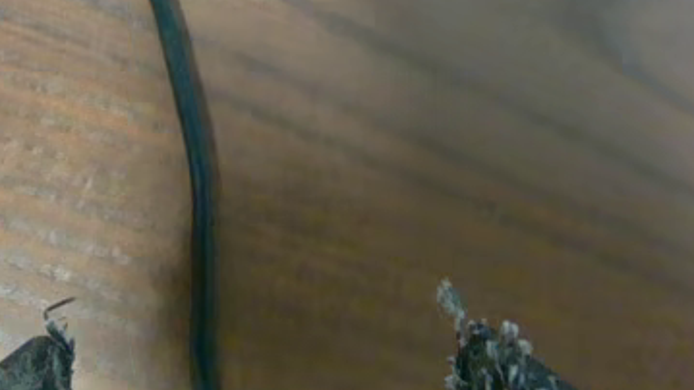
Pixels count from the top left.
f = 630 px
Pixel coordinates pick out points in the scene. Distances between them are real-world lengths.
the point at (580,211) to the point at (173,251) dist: 10.5 cm
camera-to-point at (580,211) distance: 17.4 cm
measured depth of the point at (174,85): 14.8 cm
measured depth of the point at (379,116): 16.3 cm
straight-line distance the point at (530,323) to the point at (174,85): 10.5 cm
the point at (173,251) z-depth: 14.2 cm
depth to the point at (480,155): 16.9 cm
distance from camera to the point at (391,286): 15.6 cm
